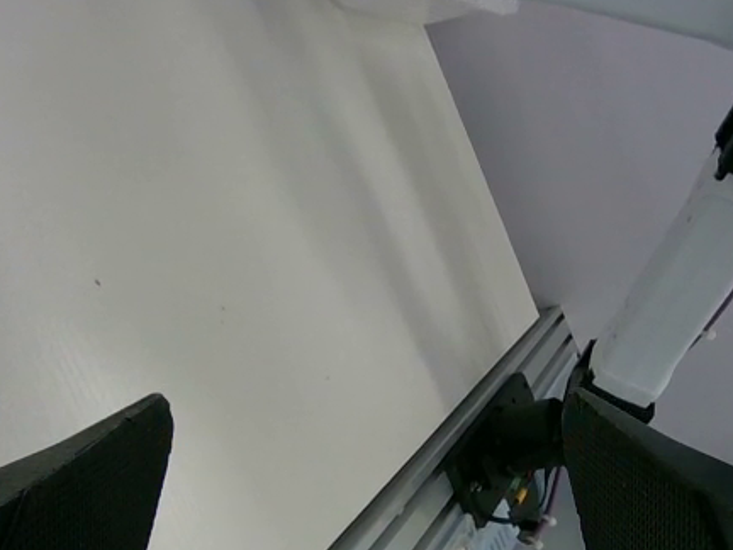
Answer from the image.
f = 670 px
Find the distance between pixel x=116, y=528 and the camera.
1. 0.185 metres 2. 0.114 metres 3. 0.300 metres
2
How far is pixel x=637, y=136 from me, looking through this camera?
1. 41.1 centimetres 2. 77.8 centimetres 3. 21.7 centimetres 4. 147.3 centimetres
2
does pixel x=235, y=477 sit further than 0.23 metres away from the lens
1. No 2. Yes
2
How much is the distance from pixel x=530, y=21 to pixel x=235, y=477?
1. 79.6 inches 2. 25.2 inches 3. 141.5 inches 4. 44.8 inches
2
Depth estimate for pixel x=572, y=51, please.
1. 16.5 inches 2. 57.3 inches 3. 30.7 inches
3
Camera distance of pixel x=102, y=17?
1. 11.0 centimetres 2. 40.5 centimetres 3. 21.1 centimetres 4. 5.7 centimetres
2
